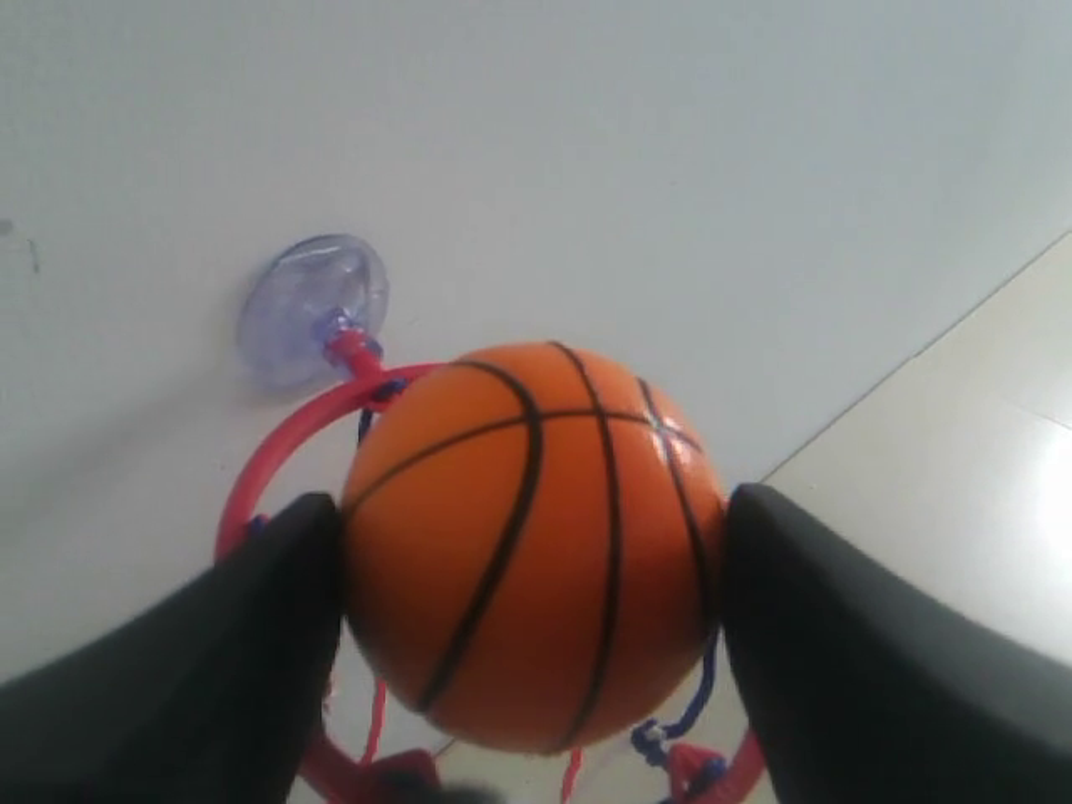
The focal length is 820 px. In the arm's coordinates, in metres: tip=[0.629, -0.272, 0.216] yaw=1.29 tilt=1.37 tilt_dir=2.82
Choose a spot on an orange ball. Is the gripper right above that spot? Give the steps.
Orange ball: at (533, 545)
Going straight down, the gripper lands at: (544, 584)
Error right in the image ≈ -0.005 m
Error up in the image ≈ -0.010 m (as if seen from straight overhead; perspective puts the point's pixel above the landing spot)
Image right, in the arm's axes = (cos(yaw), sin(yaw)) = (cos(1.29), sin(1.29)) = (0.277, 0.961)
Image up, in the arm's axes = (-sin(yaw), cos(yaw)) = (-0.961, 0.277)
Move = error right × image right + error up × image up = -0.005 × (0.277, 0.961) + (-0.010) × (-0.961, 0.277) = (0.008, -0.008) m
Goal = tip + move = (0.629, -0.272) + (0.008, -0.008) = (0.637, -0.280) m
Length of the move = √(0.008² + (-0.008)²) = 0.011 m
Lined up (within 0.02 m)? 0.011 < 0.02, so yes
